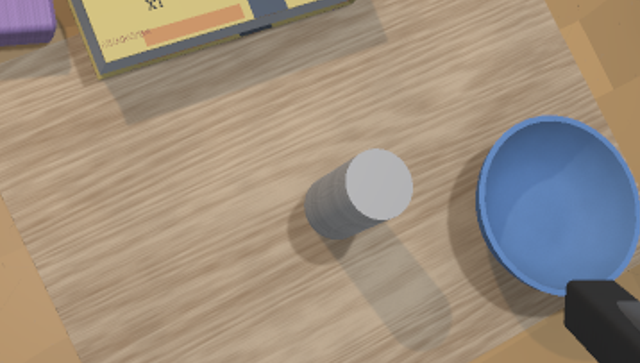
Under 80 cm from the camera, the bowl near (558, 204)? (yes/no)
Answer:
Yes.
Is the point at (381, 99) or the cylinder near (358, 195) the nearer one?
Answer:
cylinder near (358, 195)
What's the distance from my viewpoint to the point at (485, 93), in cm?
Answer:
53.7
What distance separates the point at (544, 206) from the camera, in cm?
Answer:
52.9
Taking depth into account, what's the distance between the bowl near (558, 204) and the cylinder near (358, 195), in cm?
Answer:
14.3
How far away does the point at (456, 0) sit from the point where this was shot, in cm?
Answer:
54.3
